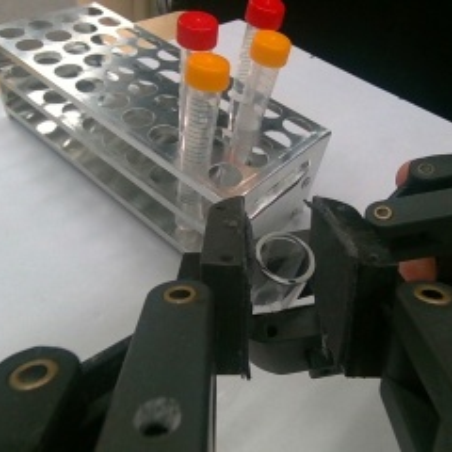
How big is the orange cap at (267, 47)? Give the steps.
True size ≈ 1.8 cm
Edges: (253, 42), (287, 54)
Apparent size = √((287 - 253)² + (54 - 42)²) = 36 px
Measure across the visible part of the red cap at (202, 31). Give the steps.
True size ≈ 1.9 cm
Edges: (177, 31), (217, 31)
Apparent size = 217 - 177 = 40 px
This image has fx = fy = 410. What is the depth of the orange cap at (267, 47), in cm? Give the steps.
Depth = focal length × true size / apparent size = 410 × 1.8 / 36 = 20.5 cm
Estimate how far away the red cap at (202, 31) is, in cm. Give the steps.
Depth = focal length × true size / apparent size = 410 × 1.9 / 40 = 19.5 cm
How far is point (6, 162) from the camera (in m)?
0.31
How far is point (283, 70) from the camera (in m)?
0.47
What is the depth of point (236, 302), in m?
0.08
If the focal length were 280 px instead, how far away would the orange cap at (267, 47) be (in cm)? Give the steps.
Depth = focal length × true size / apparent size = 280 × 1.8 / 36 = 14.0 cm
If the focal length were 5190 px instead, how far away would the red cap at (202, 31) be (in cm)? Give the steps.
Depth = focal length × true size / apparent size = 5190 × 1.9 / 40 = 246.5 cm
